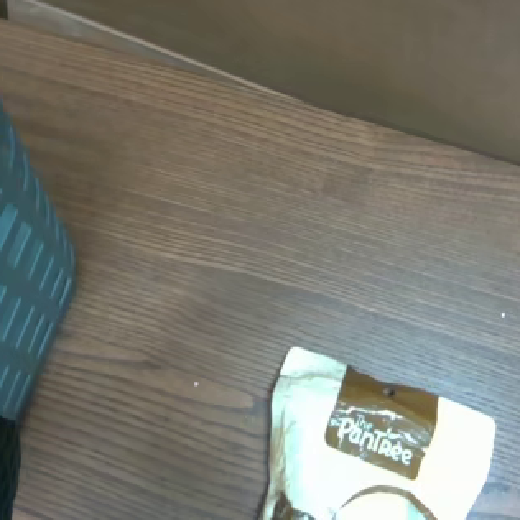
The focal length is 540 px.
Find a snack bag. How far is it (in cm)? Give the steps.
Position in the image: (382, 448)
Opposite edges: (270, 446), (485, 476)
Span in pixels = sqrt((485 - 270)**2 + (476 - 446)**2) = 217 px
Physical span ~ 14.8 cm
Distance = focal length * physical span / span in pixels = 540 * 14.8 / 217 = 36.8 cm
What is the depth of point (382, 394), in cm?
37.4
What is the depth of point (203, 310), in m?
0.41
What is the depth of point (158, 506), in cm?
36.1
